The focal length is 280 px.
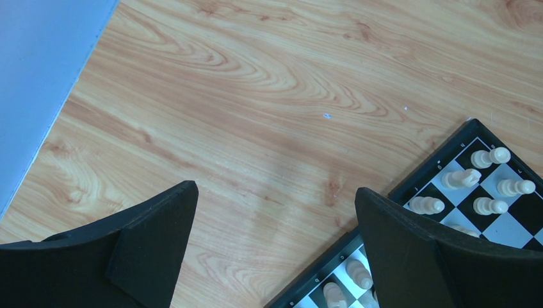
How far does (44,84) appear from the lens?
12.60 inches

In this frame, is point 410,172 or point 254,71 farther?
point 254,71

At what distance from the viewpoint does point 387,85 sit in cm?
29.4

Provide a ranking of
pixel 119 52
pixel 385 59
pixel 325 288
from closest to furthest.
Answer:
1. pixel 325 288
2. pixel 385 59
3. pixel 119 52

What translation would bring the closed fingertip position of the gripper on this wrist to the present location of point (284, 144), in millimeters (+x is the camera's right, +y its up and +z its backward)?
(10, 32, -143)

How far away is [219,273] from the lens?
27.7cm

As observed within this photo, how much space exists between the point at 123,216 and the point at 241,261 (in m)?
0.203

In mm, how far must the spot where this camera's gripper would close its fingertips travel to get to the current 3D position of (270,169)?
140

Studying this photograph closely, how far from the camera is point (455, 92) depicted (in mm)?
287

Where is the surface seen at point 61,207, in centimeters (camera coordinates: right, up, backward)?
(-23.6, -5.6, -30.0)

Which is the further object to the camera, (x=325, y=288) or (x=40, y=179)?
(x=40, y=179)

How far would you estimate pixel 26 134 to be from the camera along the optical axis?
0.315 m

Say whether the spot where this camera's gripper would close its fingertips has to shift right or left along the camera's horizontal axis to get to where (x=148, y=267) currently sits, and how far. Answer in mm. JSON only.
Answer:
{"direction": "left", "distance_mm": 44}

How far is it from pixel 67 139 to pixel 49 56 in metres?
0.103

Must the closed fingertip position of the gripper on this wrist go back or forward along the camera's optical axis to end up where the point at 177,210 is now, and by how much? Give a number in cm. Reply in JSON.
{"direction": "back", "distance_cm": 2.8}

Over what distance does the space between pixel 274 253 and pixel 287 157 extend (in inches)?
3.83

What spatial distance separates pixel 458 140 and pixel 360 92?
0.347ft

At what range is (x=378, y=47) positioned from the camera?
301 mm

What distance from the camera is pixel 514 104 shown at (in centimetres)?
28.1

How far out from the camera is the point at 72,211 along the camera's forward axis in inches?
11.73

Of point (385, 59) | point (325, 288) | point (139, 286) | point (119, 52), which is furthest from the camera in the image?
point (119, 52)

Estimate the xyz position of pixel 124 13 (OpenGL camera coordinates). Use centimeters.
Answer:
(-18.4, 17.4, -33.1)

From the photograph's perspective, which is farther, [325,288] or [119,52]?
[119,52]

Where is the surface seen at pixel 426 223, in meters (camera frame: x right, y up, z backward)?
(0.051, -0.022, -0.093)

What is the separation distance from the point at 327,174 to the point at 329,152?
0.077 ft

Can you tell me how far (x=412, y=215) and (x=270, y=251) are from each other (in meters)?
0.199

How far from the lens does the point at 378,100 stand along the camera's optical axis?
0.958ft
